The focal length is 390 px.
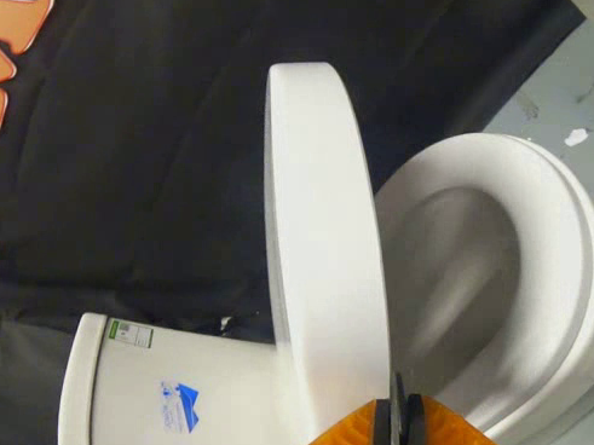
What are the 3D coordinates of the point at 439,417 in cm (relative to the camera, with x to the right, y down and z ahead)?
(4.6, 7.9, 11.3)

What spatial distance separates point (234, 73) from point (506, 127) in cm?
74.6

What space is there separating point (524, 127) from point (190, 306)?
4.087 ft

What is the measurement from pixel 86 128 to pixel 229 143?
391 mm

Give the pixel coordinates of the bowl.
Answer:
(459, 279)

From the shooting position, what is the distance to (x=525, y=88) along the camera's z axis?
3.052 ft

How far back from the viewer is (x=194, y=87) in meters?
0.863

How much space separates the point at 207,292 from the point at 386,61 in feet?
3.266

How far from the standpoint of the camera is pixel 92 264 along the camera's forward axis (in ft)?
3.582

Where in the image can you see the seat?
[566, 267]

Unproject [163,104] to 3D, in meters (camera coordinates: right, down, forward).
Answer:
(-0.338, -0.321, 0.868)

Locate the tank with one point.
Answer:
[156,411]

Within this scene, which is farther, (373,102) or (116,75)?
(373,102)

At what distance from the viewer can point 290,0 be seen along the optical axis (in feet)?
2.534

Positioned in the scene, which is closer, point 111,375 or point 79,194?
point 111,375

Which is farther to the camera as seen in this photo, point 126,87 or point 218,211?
point 218,211

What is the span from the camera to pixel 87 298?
116.3 centimetres

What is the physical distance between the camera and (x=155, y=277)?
120.1 centimetres

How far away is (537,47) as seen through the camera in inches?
36.01

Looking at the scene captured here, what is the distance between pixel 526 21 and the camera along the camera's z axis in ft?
2.857
